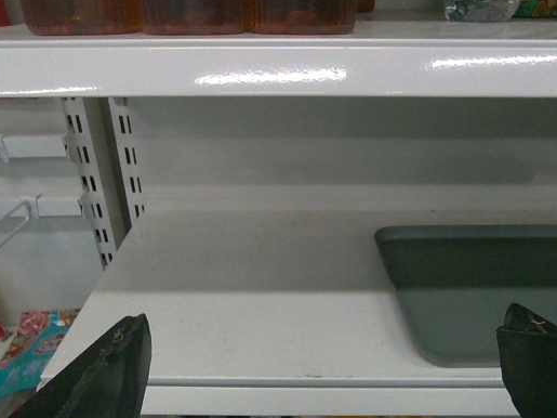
Let me know whether the surface at <157, 247> is farther from the camera than 300 mm. Yes or no? Yes.
What depth would a depth sensor at the camera report for the surface at <306, 399>? Reply in plain English. Depth: 397 mm.
Which is further into the scene, the surface at <156, 330> or the surface at <30, 186>? Reply in plain English. That would be the surface at <30, 186>.
